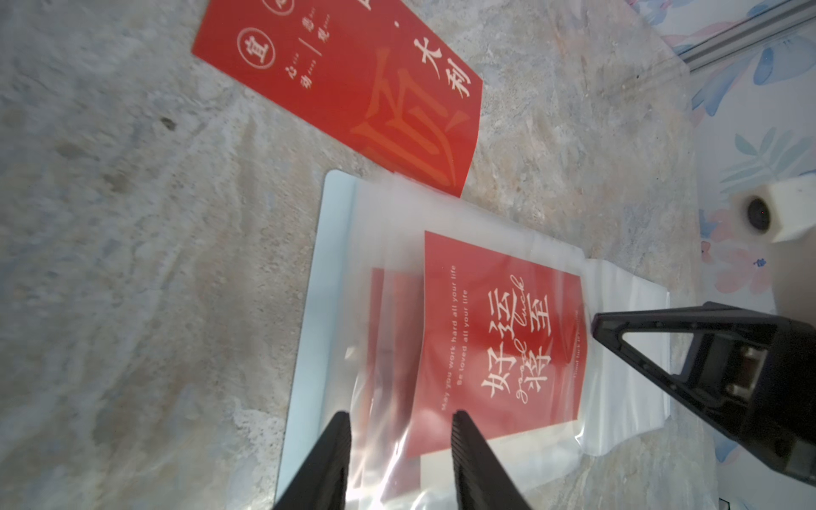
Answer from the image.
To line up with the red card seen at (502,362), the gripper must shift right.
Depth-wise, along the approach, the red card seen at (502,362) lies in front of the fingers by 5 centimetres.
